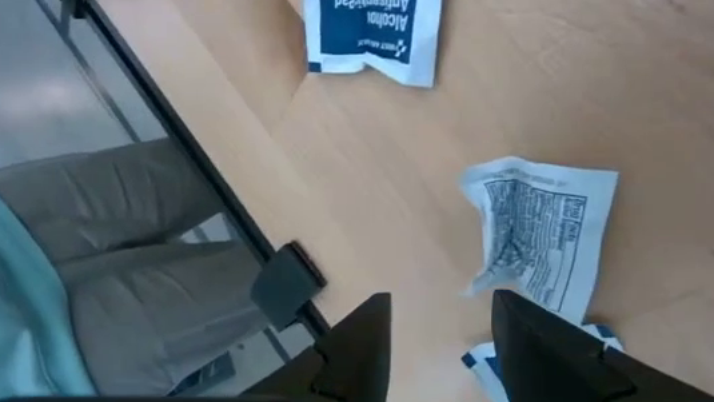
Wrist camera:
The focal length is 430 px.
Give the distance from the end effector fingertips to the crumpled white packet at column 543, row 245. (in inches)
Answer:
1.3
